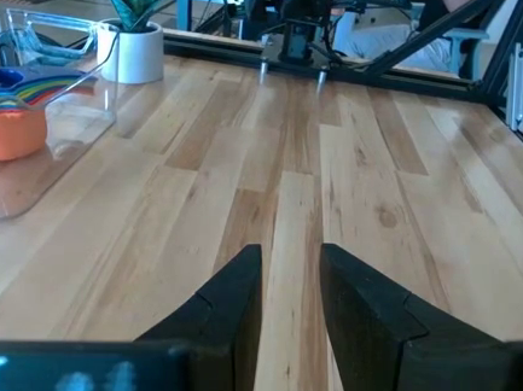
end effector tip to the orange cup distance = 37 centimeters
